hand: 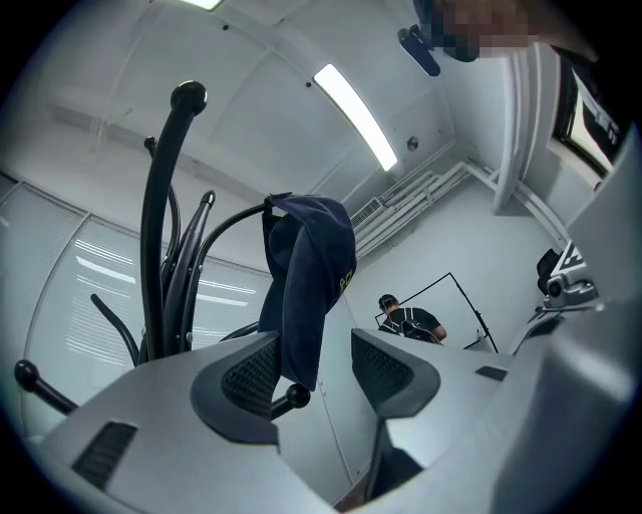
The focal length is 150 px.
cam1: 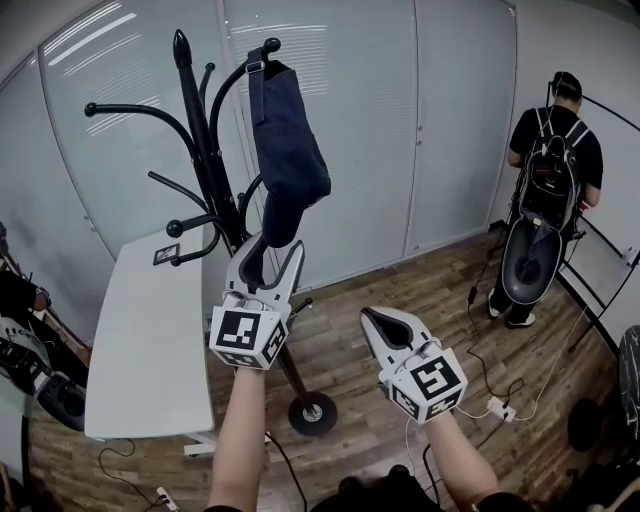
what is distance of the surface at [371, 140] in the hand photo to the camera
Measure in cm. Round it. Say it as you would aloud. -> one hundred eighteen centimetres
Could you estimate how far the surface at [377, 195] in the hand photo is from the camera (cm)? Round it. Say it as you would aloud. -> two hundred thirty-eight centimetres
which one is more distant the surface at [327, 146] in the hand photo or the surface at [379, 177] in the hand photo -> the surface at [379, 177] in the hand photo
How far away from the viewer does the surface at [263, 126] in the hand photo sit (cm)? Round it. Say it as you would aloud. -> one hundred thirty-one centimetres
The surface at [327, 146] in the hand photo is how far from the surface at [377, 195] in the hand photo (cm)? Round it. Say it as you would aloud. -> one hundred twenty centimetres
